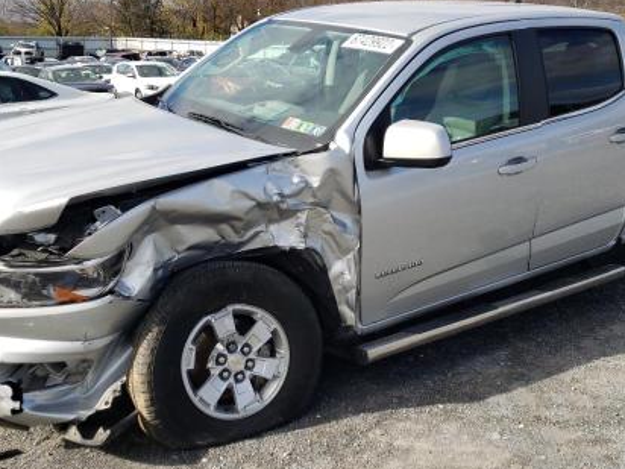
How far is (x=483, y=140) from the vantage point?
3.92 metres

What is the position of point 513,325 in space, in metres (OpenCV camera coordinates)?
(1.26, 0.57, 4.82)

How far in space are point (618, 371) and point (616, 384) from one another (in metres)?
0.18

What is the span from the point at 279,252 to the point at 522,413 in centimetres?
144

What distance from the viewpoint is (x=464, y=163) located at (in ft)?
12.5

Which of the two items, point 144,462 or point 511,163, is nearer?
point 144,462

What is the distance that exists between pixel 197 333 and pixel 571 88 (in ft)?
8.33

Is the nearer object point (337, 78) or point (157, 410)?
point (157, 410)

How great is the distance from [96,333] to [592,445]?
2.22 metres

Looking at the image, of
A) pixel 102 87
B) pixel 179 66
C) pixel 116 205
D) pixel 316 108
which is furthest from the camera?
pixel 179 66

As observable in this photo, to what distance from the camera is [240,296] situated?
10.9 ft

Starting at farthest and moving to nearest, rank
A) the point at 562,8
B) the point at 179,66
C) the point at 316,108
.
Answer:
the point at 179,66 > the point at 562,8 > the point at 316,108

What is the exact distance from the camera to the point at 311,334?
140 inches

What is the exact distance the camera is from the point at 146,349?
316cm

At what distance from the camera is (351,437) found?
3.56m

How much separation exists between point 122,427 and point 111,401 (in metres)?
0.14

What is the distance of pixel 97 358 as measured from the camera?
10.4ft

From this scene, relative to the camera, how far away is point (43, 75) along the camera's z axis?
20.3 meters

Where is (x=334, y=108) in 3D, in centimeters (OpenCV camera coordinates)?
(11, -59, 370)

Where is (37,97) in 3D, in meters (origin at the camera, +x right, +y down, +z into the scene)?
(-3.67, -1.82, 10.73)

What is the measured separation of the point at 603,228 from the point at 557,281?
48 cm

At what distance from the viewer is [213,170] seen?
3.29 metres

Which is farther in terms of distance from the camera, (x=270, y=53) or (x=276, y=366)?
(x=270, y=53)
